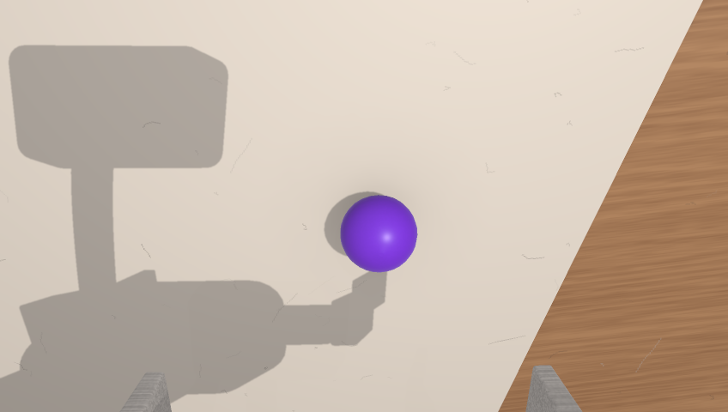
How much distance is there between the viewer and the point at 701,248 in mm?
236

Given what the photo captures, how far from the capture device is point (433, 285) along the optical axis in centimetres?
23.9

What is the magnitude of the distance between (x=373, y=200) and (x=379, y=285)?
0.06m

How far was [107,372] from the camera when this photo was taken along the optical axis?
0.843 feet

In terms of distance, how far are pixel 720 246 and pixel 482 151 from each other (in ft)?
0.45

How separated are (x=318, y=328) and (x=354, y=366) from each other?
0.03m

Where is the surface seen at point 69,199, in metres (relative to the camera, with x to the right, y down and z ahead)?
(-0.130, -0.003, 0.209)

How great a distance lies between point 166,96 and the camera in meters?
0.19

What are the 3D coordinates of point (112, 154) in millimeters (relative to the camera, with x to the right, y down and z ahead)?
(-107, -22, 201)

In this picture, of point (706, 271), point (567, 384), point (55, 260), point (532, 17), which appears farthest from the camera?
point (567, 384)

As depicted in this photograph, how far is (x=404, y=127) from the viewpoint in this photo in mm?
200

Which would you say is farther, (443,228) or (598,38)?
(443,228)

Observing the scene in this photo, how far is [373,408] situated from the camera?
0.912 ft

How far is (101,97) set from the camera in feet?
0.62

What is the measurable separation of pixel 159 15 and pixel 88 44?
3.0 cm

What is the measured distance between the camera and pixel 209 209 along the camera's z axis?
0.21 metres

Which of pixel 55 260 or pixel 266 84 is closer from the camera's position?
pixel 266 84
